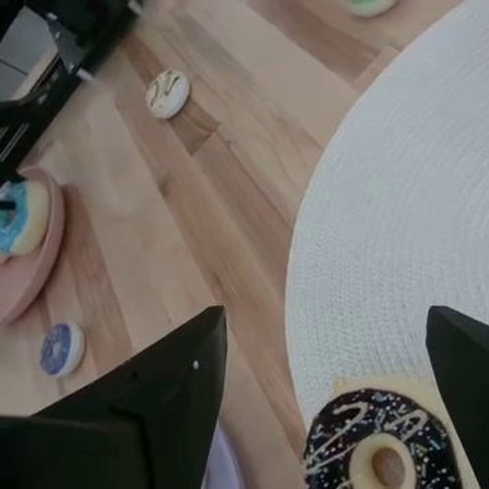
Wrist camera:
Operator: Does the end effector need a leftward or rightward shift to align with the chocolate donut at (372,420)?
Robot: right
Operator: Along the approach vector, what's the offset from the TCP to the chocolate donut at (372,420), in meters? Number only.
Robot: 0.066
